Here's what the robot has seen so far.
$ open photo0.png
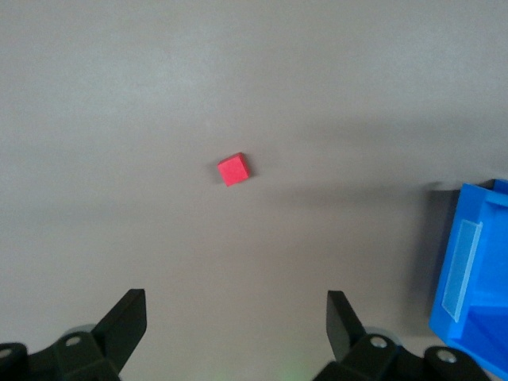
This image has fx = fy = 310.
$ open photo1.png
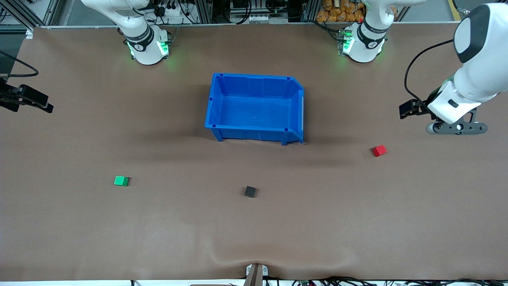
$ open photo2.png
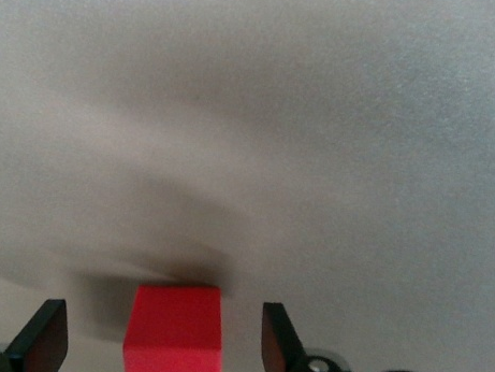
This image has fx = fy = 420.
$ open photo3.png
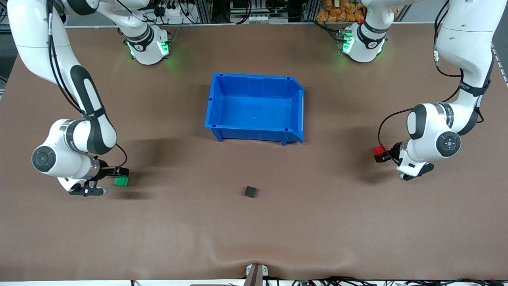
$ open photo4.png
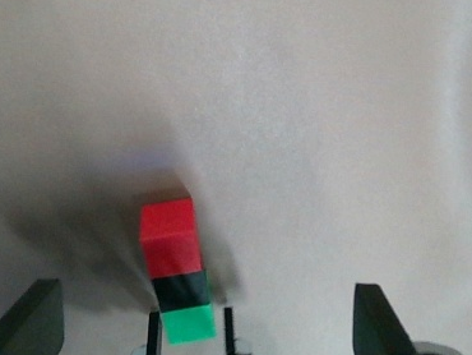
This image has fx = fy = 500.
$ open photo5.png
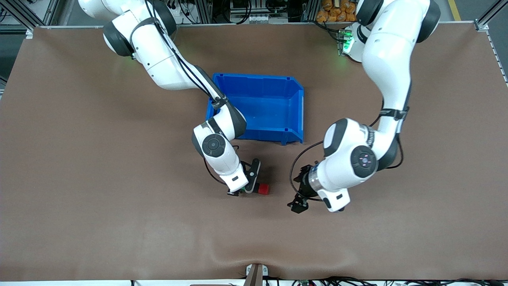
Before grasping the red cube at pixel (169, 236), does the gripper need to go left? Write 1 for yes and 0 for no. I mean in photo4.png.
1

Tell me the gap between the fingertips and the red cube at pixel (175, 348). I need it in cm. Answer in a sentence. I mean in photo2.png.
The red cube at pixel (175, 348) sits 3.4 centimetres from the gripper's fingertips.

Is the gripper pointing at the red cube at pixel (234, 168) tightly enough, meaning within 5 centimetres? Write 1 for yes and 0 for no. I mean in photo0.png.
0

